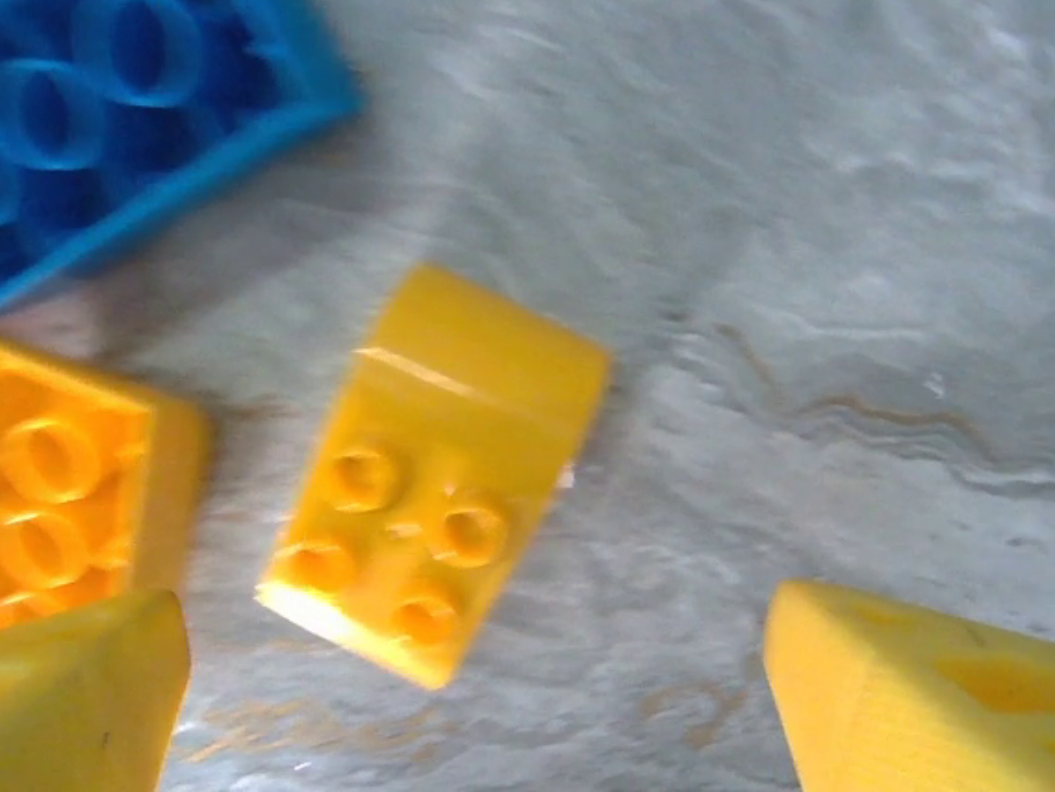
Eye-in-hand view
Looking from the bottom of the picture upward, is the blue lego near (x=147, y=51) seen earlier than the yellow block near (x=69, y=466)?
no
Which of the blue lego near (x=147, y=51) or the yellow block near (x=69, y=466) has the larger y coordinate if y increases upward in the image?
the blue lego
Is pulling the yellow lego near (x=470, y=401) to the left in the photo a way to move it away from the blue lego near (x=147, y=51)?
no
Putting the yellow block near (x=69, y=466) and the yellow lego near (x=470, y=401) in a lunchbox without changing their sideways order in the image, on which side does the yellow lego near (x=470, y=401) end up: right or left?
right
